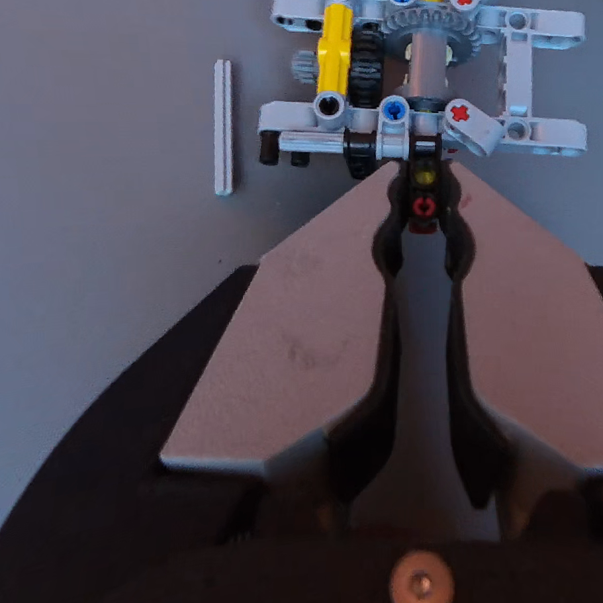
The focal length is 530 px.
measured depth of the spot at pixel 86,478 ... 7.5cm
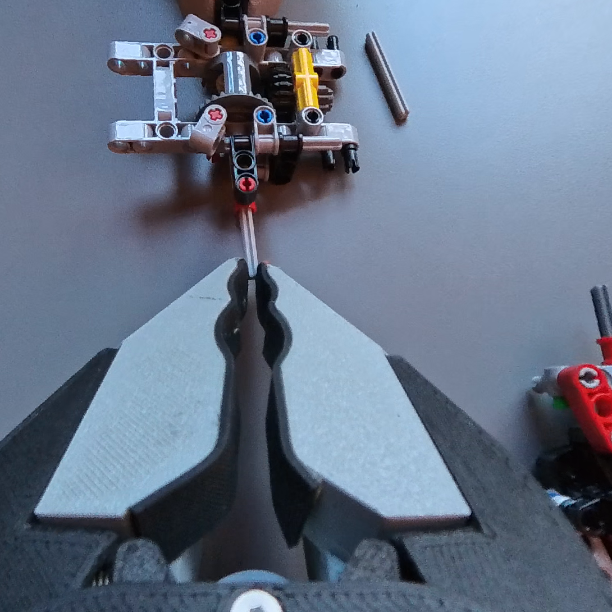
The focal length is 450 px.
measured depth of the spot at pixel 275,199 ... 16.8cm
